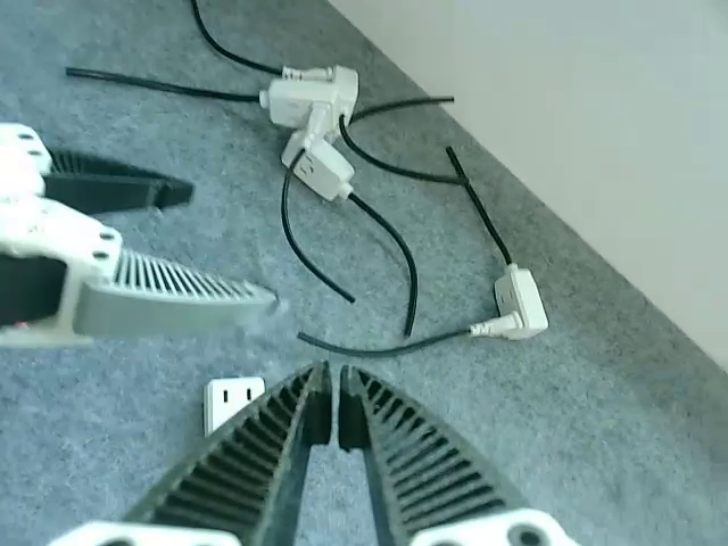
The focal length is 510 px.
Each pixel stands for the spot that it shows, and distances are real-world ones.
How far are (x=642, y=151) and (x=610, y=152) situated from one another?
0.079ft

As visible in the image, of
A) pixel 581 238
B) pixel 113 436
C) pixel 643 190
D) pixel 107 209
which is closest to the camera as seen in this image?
pixel 107 209

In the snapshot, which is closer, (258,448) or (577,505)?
(258,448)

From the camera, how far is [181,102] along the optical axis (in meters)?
0.36

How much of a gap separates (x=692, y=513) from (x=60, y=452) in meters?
0.43

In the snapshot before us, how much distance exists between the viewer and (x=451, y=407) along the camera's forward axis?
1.125 ft

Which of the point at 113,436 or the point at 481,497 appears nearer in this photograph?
the point at 481,497

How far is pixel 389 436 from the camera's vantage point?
0.10m

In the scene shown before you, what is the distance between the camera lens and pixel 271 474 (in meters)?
0.09

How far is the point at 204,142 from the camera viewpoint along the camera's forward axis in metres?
0.35

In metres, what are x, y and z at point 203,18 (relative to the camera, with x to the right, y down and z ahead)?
(-0.138, -0.202, 0.408)

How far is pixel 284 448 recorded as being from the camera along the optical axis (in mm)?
94

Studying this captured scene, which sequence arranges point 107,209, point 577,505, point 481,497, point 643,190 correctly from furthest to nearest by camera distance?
point 643,190, point 577,505, point 107,209, point 481,497

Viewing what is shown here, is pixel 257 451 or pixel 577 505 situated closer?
pixel 257 451

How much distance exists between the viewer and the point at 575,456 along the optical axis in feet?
1.21

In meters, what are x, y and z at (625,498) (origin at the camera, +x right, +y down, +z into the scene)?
(0.178, 0.162, 0.371)

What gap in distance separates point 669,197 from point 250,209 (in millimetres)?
335

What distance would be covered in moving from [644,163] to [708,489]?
0.27 meters

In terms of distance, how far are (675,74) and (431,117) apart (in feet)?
0.64

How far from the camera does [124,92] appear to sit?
1.132 feet

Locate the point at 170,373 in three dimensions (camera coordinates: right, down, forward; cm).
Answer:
(-11.2, 5.4, 27.7)

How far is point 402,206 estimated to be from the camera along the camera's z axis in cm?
40.8

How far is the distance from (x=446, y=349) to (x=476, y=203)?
0.14 m
